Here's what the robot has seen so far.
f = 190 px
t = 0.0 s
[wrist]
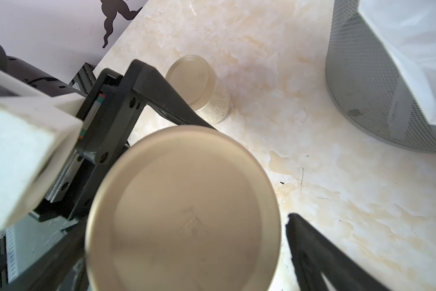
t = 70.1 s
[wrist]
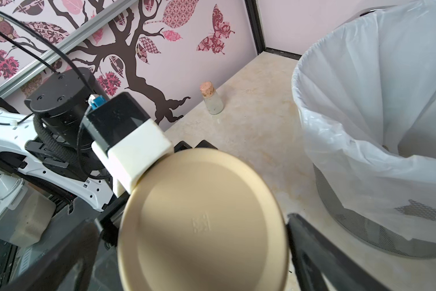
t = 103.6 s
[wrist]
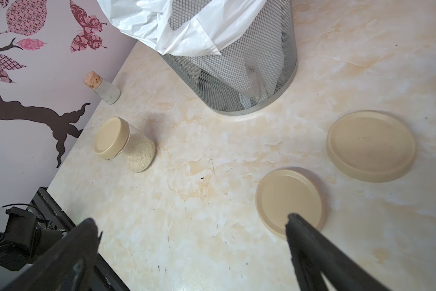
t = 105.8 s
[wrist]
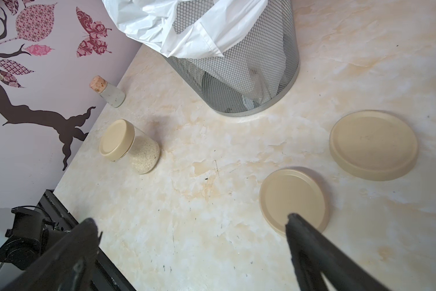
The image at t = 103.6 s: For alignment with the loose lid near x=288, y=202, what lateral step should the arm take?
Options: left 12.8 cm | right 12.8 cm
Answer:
right 12.8 cm
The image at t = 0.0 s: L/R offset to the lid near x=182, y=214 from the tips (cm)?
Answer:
left 0.5 cm
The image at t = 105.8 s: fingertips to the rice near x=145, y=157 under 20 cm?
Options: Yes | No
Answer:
No
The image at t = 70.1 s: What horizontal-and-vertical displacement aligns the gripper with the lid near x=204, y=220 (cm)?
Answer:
right 0.5 cm, up 0.4 cm
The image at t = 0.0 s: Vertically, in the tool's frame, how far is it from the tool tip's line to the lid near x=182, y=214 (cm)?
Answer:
up 1.1 cm
